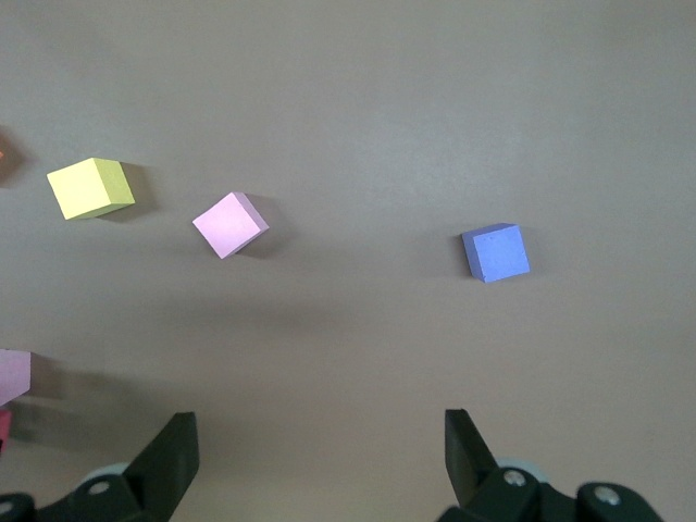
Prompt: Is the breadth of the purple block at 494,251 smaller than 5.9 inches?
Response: yes

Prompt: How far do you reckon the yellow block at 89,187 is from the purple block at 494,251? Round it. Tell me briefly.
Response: roughly 20 inches

